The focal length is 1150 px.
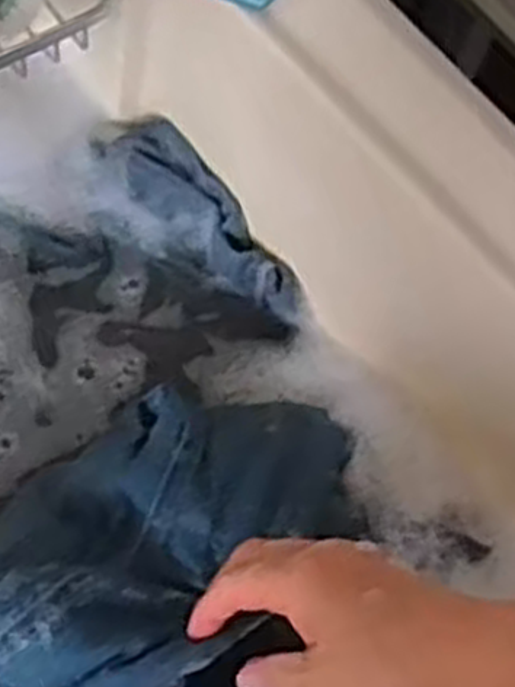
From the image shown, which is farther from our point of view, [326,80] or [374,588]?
[326,80]

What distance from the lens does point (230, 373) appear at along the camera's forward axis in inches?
26.69

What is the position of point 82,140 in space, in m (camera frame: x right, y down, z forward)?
(-0.111, -0.128, 0.732)

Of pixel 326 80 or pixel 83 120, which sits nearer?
pixel 326 80

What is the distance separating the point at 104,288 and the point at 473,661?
35.1 centimetres

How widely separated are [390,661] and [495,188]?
0.24 metres

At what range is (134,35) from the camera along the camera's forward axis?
26.99 inches

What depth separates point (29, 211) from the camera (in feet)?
2.35

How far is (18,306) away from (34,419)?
0.08 m

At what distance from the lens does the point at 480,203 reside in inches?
22.48

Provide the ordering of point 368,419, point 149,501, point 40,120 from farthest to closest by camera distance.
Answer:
point 40,120 > point 368,419 > point 149,501

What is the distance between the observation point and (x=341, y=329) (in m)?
0.67

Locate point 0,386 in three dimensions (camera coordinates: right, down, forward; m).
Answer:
(-0.149, 0.025, 0.658)

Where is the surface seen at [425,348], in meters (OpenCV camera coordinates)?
(0.089, 0.003, 0.621)

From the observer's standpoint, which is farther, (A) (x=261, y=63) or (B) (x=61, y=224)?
(B) (x=61, y=224)

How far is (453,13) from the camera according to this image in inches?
29.04

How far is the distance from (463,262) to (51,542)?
25.1 centimetres

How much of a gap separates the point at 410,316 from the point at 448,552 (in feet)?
0.41

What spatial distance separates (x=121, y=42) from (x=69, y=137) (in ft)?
0.23

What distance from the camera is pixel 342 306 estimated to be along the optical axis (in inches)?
26.11

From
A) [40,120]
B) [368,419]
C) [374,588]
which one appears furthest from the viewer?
[40,120]

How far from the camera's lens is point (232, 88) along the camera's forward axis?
65.1cm

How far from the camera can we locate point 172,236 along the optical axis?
0.71 meters
